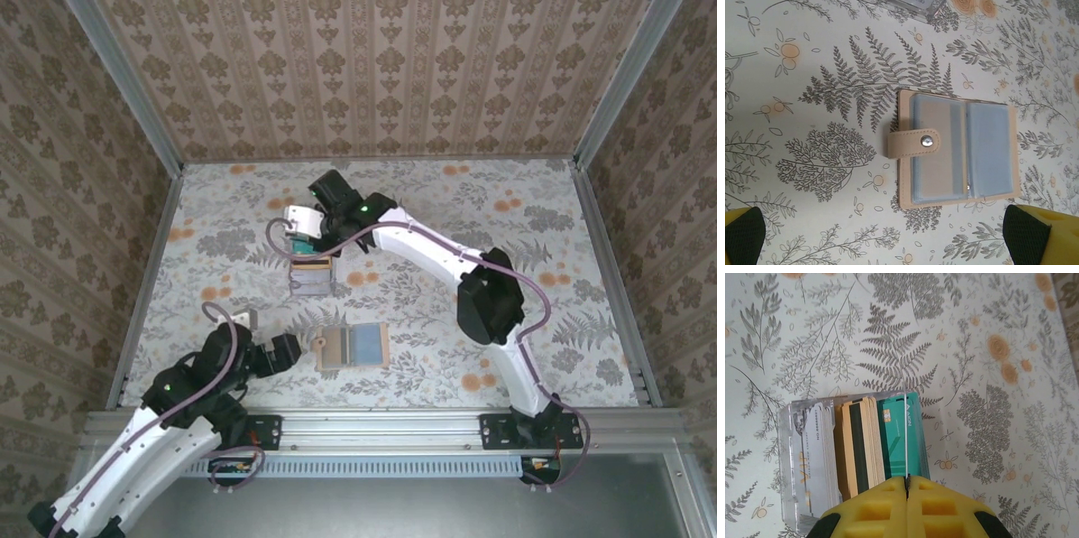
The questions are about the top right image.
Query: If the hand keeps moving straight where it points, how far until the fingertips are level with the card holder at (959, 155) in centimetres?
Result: 13.1
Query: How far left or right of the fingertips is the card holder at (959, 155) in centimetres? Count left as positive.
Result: -7.5
